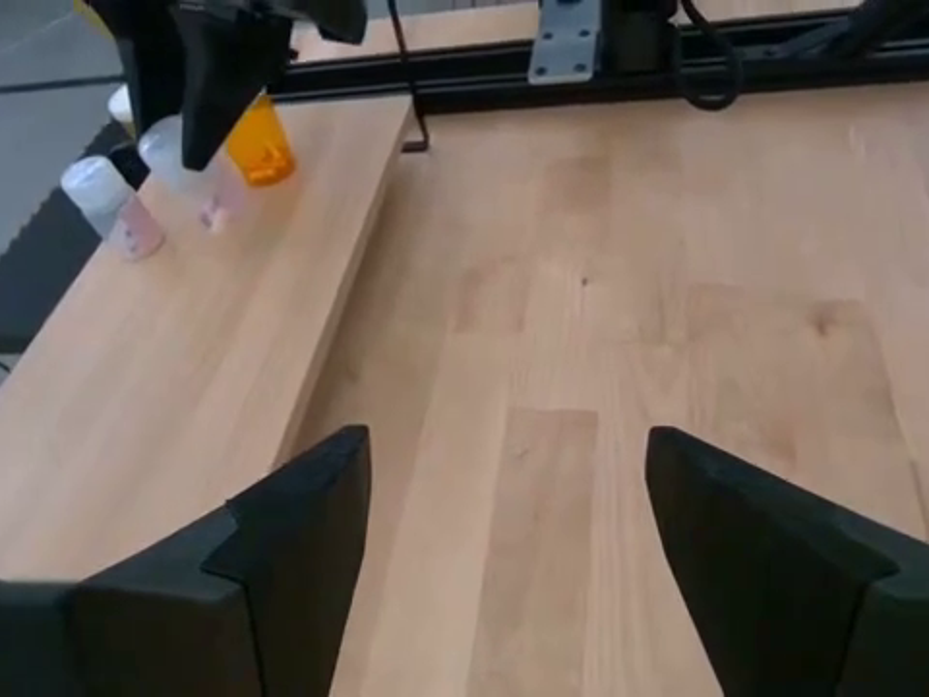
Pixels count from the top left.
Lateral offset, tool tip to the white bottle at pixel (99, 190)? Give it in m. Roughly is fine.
Approximately 0.22 meters left.
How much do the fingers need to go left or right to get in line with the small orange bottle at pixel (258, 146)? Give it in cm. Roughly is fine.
Probably 14 centimeters left.
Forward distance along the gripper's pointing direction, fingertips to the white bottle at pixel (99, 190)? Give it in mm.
Estimated 288 millimeters.
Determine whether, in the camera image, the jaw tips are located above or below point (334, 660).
The jaw tips appear above point (334, 660) in the camera image.
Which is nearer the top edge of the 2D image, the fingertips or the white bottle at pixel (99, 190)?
The white bottle at pixel (99, 190) is nearer the top of the 2D image than the fingertips.
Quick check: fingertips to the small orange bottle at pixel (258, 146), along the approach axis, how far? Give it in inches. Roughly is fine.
About 13 inches.
